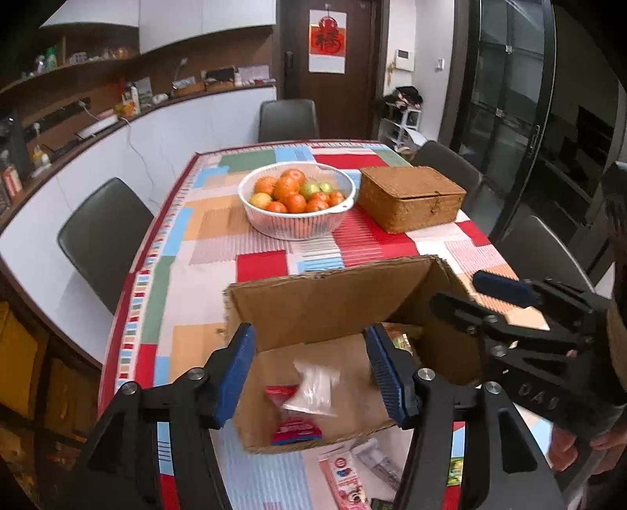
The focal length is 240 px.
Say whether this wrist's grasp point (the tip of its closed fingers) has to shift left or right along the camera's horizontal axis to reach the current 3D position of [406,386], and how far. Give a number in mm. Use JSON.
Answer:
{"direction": "right", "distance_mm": 33}

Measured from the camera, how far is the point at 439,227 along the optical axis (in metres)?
0.541

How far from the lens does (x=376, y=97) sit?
69.71 inches

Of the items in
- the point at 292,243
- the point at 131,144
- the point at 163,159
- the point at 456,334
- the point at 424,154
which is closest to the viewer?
the point at 456,334

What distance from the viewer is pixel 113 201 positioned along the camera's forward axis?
589 millimetres

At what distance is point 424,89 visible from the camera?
149.7 centimetres

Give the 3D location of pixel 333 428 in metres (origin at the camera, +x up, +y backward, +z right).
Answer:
(-0.199, -0.248, 0.028)

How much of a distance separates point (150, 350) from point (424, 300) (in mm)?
415

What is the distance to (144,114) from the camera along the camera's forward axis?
1054mm

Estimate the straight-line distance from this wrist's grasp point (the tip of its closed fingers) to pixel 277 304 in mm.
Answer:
117

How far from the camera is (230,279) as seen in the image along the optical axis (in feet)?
1.368

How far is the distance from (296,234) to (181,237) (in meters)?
0.272

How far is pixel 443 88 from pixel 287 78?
1.339 m

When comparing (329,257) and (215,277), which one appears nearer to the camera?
(215,277)

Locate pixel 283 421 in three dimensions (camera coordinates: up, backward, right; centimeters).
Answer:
(-18.4, -24.3, -3.3)

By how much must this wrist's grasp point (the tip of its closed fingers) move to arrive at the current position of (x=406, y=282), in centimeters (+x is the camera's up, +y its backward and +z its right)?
(1.7, -13.7, 11.3)

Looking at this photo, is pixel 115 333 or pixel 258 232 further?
pixel 258 232

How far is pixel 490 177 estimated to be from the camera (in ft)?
4.068

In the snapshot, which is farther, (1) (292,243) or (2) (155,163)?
(2) (155,163)

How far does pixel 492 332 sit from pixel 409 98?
2.272 m

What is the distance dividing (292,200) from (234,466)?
0.455m

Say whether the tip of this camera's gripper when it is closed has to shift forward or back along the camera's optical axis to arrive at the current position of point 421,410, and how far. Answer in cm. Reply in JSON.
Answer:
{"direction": "back", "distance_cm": 7.1}

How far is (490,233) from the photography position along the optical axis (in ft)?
4.352

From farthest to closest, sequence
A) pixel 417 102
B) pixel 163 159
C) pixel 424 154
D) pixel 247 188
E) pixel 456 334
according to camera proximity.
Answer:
1. pixel 417 102
2. pixel 163 159
3. pixel 424 154
4. pixel 247 188
5. pixel 456 334

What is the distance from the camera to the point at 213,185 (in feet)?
2.223

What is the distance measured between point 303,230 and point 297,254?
0.158 ft

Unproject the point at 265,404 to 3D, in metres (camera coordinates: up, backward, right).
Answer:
(-0.167, -0.256, -0.055)
